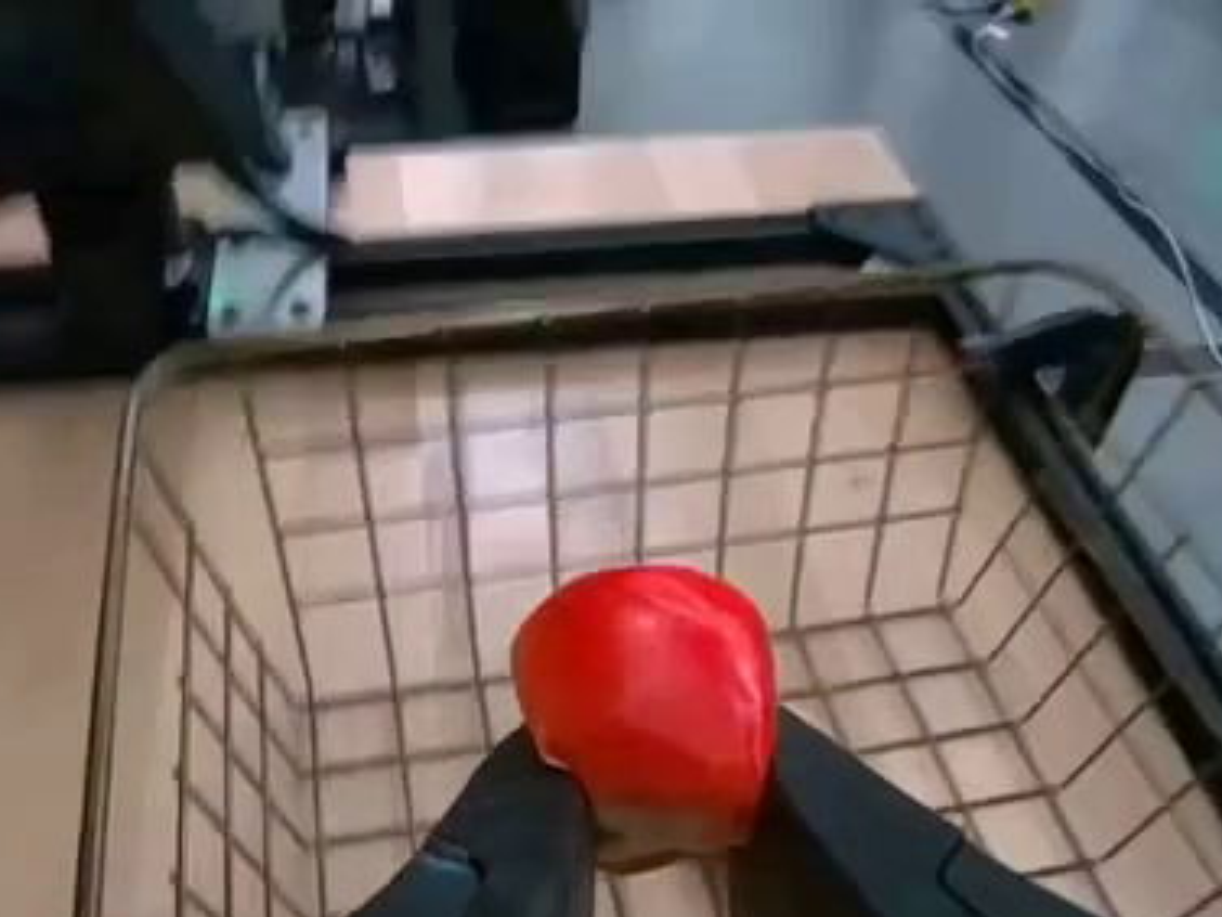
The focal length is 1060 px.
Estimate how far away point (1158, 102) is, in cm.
271.8
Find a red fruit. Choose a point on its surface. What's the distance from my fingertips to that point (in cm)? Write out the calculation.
Where the fingertips would meet: pixel (647, 767), depth ≈ 10.9 cm
Red fruit: pixel (645, 691), depth ≈ 8.9 cm
Ahead = object depth - fingertip depth = 8.9 - 10.9 = -2.0 cm
Right of the fingertips ≈ -0.2 cm
Down from the fingertips ≈ -1.0 cm
Total distance = √(ahead² + right² + down²) = √((-2.0)² + (-0.2)² + (-1.0)²) = 2.2 cm
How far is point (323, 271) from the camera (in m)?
0.50
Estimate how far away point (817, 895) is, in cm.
7.7
